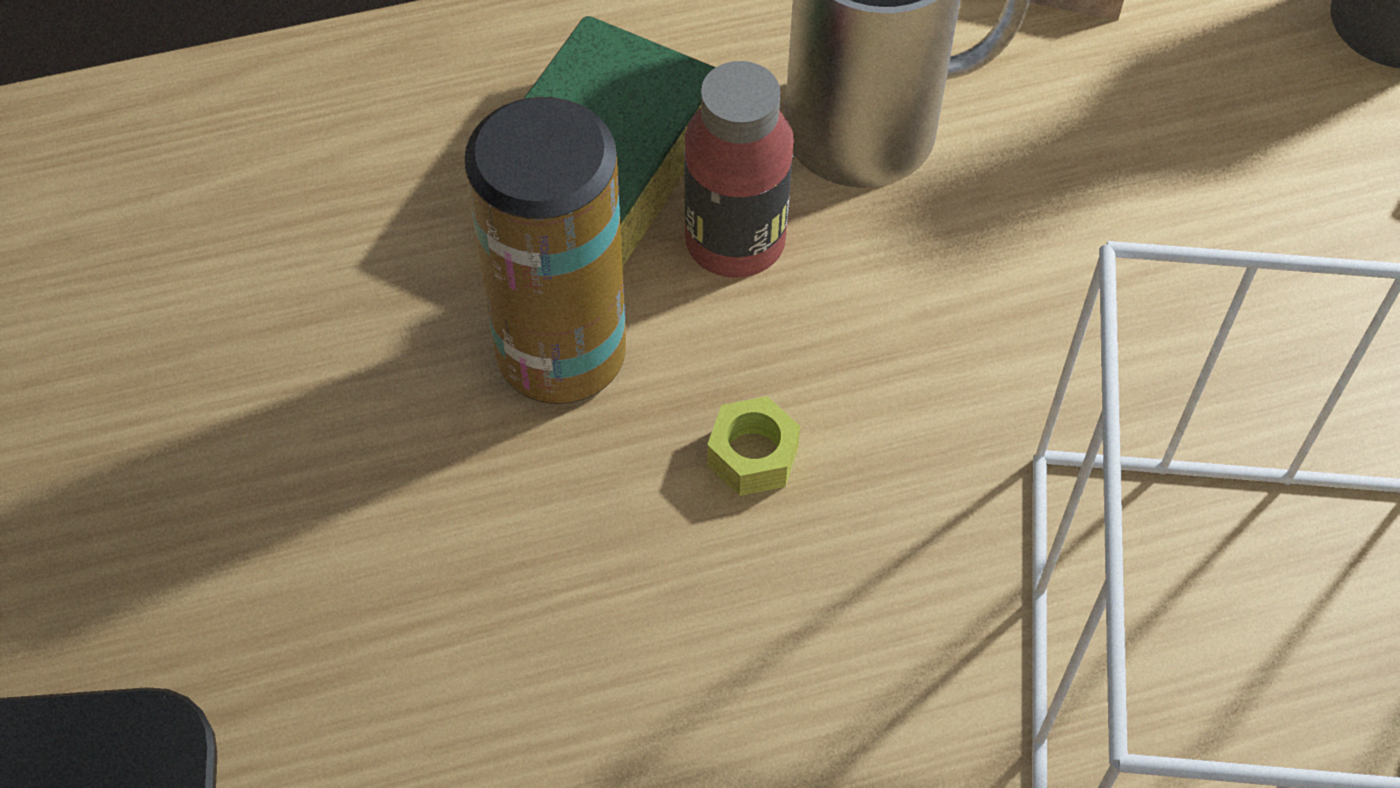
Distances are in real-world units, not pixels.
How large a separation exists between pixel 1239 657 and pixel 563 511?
0.261 meters

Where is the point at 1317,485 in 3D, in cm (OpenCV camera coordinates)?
(24.1, 3.6, 75.4)

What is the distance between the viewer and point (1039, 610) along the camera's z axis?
2.369 feet

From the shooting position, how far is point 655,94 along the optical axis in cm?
80.8

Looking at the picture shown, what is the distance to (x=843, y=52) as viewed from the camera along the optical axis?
2.490ft

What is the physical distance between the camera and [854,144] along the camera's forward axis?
2.640 feet

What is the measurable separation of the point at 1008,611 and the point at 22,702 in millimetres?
363

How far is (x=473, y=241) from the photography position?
2.670 ft

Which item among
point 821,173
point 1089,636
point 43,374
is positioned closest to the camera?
point 1089,636

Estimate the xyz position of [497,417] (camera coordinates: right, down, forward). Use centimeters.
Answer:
(-8.1, 0.9, 77.0)

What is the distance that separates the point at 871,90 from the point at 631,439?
17.0 centimetres

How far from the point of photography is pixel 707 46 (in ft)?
2.852

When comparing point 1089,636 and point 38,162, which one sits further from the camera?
point 38,162

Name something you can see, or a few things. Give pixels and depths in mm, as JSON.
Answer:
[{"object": "bottle", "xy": [737, 172], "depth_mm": 746}, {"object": "can", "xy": [549, 246], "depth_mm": 676}]

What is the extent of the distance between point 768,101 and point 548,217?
4.60 inches

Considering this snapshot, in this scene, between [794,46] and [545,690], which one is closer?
[545,690]

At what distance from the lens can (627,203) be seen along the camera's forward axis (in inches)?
30.67

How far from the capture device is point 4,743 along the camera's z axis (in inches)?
27.12
